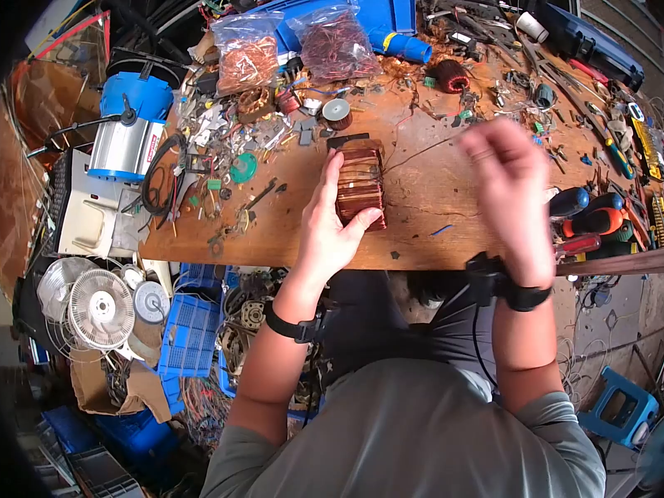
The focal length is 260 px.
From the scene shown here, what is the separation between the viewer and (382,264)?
0.42 metres

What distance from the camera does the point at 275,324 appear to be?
33.1cm

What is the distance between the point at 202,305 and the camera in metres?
1.11

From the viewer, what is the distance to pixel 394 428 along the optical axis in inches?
8.86

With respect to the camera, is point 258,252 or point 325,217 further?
point 258,252

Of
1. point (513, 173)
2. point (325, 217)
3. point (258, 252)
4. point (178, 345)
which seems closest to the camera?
point (513, 173)

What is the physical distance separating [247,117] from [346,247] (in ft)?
1.29

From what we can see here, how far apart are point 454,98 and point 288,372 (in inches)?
22.30

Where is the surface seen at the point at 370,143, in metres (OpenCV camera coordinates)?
(0.051, -0.146, 0.329)

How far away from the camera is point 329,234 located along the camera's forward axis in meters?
0.30

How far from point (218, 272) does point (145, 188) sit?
702 millimetres

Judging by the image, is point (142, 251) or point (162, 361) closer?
point (142, 251)

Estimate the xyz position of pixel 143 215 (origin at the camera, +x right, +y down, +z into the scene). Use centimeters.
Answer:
(-56.5, -9.8, 60.2)

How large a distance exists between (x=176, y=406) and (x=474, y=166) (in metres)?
1.88

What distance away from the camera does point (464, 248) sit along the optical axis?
38.6cm

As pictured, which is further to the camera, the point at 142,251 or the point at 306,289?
the point at 142,251

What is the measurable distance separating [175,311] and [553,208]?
49.17 inches

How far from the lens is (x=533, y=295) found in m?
0.19

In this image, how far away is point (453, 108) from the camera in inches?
15.63

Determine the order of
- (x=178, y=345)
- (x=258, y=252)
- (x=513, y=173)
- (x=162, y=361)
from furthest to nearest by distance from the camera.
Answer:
(x=178, y=345) > (x=162, y=361) > (x=258, y=252) > (x=513, y=173)

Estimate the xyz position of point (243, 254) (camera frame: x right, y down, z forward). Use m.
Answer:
(-0.180, 0.011, 0.498)

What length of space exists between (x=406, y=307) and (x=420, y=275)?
0.566 feet

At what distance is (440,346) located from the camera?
48.0cm
